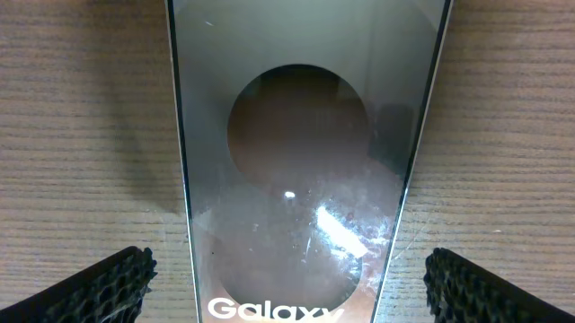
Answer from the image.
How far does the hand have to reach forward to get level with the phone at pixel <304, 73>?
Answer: 0.8 inches
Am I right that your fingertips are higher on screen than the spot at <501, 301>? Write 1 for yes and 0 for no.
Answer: 1
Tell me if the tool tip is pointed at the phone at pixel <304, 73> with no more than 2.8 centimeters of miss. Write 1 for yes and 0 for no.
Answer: 0
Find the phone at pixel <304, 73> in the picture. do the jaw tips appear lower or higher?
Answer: lower
